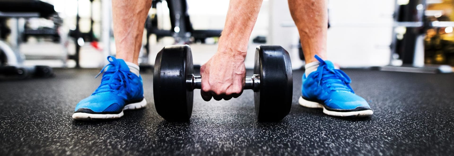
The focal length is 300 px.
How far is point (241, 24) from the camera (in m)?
0.671
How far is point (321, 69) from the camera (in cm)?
85.0
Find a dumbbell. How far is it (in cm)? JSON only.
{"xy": [185, 81], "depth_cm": 65.1}
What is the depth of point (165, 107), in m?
0.652
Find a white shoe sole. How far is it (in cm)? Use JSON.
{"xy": [333, 113], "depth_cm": 78.0}
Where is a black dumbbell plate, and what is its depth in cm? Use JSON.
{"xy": [173, 83], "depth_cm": 63.5}
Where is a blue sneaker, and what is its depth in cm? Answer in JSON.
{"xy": [112, 93], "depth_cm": 77.3}
